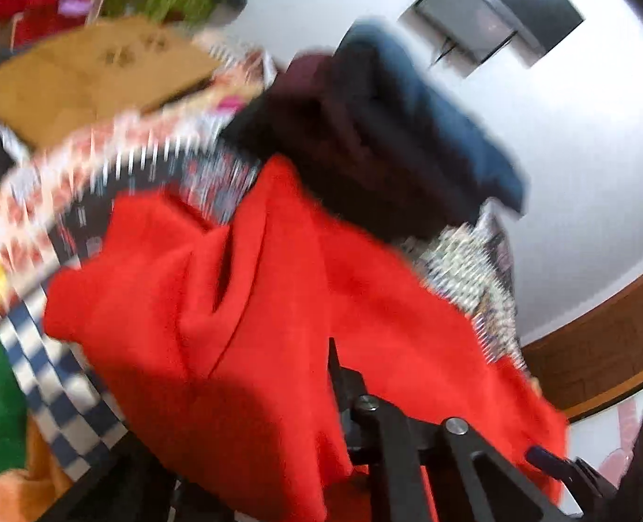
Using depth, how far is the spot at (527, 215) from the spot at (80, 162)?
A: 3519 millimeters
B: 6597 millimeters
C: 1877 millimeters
C
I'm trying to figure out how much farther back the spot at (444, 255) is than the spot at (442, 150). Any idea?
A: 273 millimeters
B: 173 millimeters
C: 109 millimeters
B
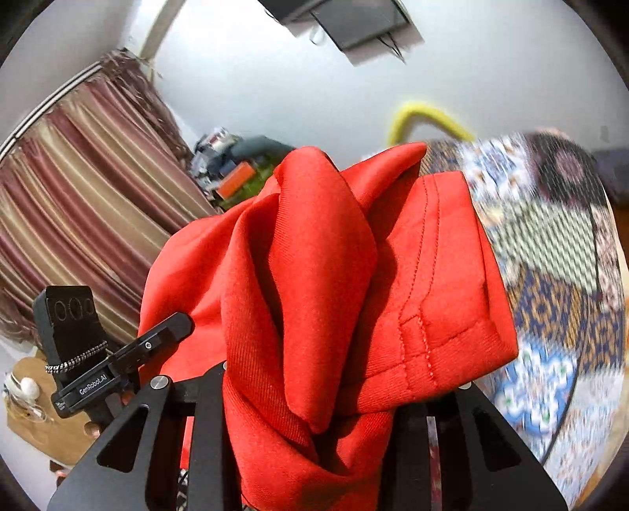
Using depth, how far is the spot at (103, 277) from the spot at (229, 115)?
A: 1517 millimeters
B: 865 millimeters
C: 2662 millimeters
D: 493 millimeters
A
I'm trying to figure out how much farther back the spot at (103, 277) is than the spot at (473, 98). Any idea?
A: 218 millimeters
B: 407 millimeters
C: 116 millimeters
B
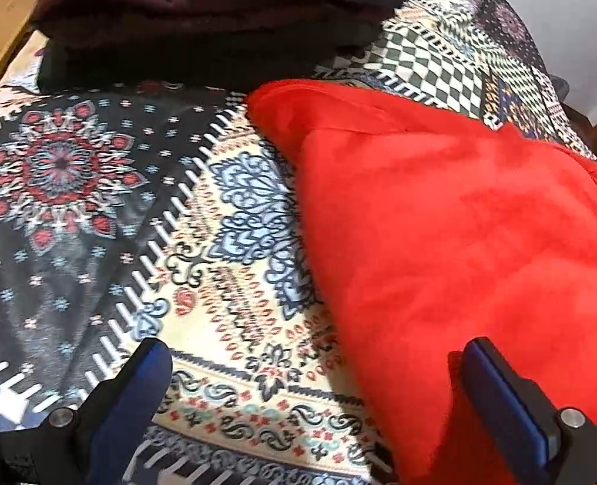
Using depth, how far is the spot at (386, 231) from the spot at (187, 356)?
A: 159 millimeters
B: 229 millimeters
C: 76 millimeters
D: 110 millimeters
D
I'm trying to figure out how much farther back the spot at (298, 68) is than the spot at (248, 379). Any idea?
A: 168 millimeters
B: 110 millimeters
B
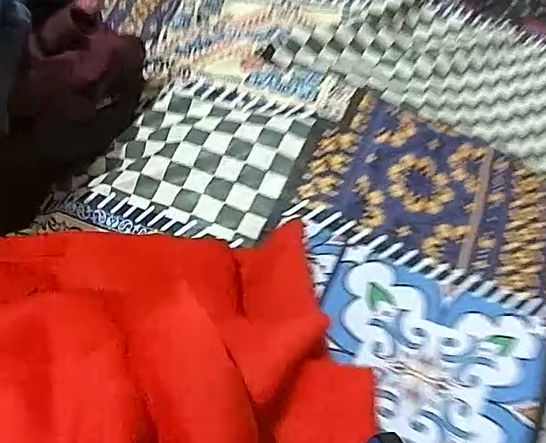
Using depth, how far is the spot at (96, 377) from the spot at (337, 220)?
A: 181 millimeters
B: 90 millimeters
A
